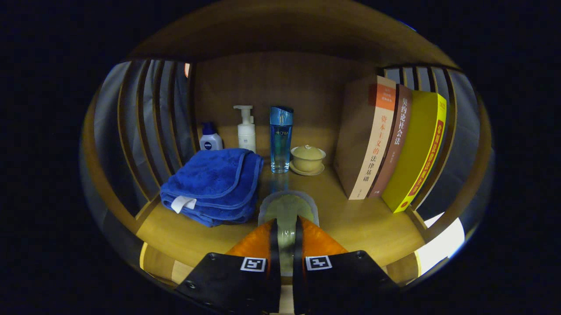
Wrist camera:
Let me know the depth of the wooden countertop at (350, 221). [inches] Tell me briefly.

It's 8.5 inches away.

Compared to the point at (381, 110), how much farther from the lens is the white pump bottle at (246, 130) (inches)? Tell me briefly.

By about 6.6 inches.

The blue cap at (208, 127) is less than 28 inches from camera, true? (yes/no)

Yes.

Given the saucer at (308, 173) and the folded blue towel at (214, 183), return the one farther from the camera. Tell me briefly.

The saucer.

Has the point at (338, 159) got more than 30 inches of space between it and the camera? (yes/no)

No.

As seen in the photo, which lies farther from the camera: the point at (221, 170) or the point at (236, 73)? Tell me briefly.

The farther one is the point at (236, 73).

What's the camera depth reading for the point at (321, 253) (inches)? Tell me briefly.

2.9 inches from the camera.

distance camera the point at (242, 170)
[inches] Tell me briefly.

Roughly 9.5 inches.

